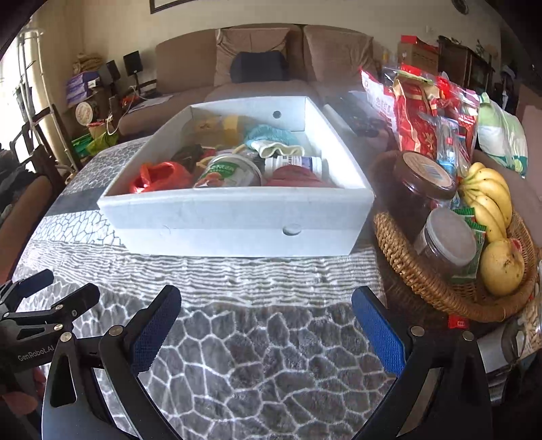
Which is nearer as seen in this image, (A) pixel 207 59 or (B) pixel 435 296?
(B) pixel 435 296

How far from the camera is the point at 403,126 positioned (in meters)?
0.254

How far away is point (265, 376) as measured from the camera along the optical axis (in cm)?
16.2

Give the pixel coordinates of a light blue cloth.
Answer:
(271, 134)

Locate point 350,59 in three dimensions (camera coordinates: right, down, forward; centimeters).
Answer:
(60.3, -119.2, 105.9)

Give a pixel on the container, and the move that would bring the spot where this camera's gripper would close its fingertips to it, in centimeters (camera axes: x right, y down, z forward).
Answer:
[234, 217], offset (-3.3, -4.4, 7.5)

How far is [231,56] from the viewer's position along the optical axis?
1.074 meters

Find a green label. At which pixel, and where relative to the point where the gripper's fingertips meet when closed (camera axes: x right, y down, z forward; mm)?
(230,171), offset (-44, -102, 118)

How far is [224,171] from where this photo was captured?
245mm

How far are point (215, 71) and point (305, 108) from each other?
118.5 centimetres

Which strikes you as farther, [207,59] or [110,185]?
[207,59]

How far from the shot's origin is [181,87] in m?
1.264

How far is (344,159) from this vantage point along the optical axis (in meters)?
0.244

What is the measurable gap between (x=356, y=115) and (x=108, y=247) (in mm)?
487

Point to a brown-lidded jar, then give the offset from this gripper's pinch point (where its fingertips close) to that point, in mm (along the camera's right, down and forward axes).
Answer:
(423, 183), offset (178, -84, 55)

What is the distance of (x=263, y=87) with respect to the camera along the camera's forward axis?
1.003 m

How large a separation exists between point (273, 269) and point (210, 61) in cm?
157.9

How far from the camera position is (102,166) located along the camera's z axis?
0.504m

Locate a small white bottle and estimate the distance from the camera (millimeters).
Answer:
[299,161], 318 millimeters

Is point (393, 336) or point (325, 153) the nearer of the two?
point (393, 336)

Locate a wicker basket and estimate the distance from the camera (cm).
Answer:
[423, 271], 15.1 cm

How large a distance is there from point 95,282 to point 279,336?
281 mm

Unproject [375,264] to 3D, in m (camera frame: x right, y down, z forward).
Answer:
(0.141, 0.051, 0.239)
